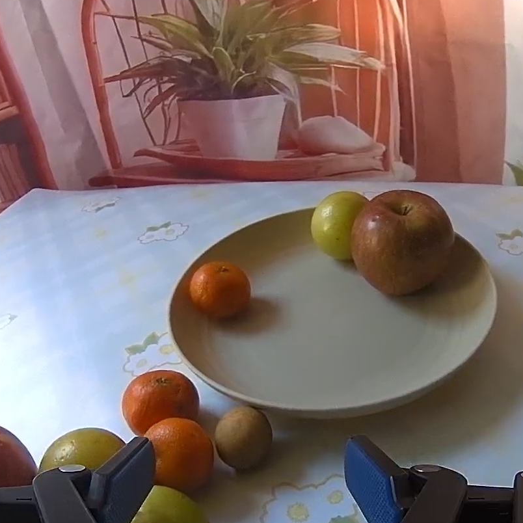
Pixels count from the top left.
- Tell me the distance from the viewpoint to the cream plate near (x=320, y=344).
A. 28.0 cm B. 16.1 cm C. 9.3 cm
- A
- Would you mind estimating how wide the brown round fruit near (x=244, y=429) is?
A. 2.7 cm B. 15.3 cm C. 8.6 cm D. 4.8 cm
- A
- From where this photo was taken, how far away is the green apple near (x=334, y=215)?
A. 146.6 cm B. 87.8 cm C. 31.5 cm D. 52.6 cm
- C
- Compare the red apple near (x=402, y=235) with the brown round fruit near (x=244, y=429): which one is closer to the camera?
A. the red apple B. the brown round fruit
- B
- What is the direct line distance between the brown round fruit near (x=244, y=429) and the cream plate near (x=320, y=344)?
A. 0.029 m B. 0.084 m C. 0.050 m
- B
